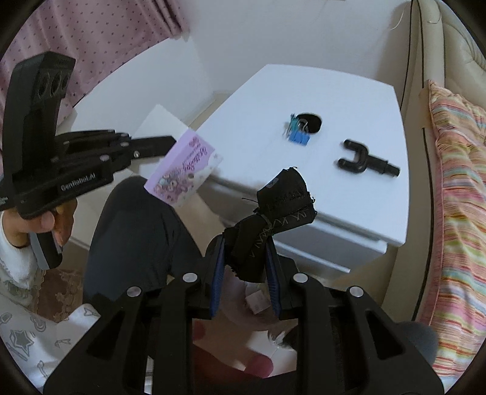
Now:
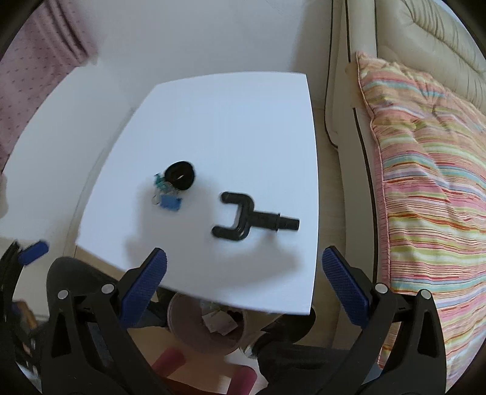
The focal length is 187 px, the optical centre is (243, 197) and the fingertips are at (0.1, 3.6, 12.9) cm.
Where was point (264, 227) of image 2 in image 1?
[374, 170]
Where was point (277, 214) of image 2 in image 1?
[386, 161]
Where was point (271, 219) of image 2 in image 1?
[382, 164]
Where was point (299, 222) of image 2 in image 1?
[399, 171]
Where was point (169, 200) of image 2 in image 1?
[298, 137]
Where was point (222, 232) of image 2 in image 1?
[346, 164]
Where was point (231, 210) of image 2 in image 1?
[350, 153]
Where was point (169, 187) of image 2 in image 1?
[300, 126]
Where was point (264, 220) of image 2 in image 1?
[377, 162]
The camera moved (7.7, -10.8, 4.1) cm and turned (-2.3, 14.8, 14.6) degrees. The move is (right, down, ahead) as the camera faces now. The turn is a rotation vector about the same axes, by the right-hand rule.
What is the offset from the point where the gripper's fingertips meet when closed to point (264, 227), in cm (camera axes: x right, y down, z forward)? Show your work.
In image 1: (374, 170)
Lens distortion: too large to triangulate
Depth by eye ~ 17.6 cm
Right of the camera = (x - centre x) * depth / focal length = (264 - 243) * 17.6 / 187 = 2.0 cm
Down from the camera = (y - centre y) * depth / focal length = (227 - 197) * 17.6 / 187 = 2.8 cm
From the fingertips = (right, down, depth) - fingertips = (2.0, 2.8, 17.6) - (0.1, 3.6, 12.9) = (1.9, -0.8, 4.7) cm
If I closed now, would that point be between the fingertips? no
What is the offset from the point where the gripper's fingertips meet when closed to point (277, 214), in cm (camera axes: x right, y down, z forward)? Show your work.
In image 1: (386, 161)
Lens distortion: too large to triangulate
Depth by eye ~ 17.4 cm
Right of the camera ~ 3.3 cm
Down from the camera ~ 1.7 cm
From the fingertips = (right, down, depth) - fingertips = (3.3, 1.7, 17.4) - (0.1, 3.6, 12.9) = (3.2, -1.9, 4.5) cm
If I closed now, would that point be between the fingertips? no
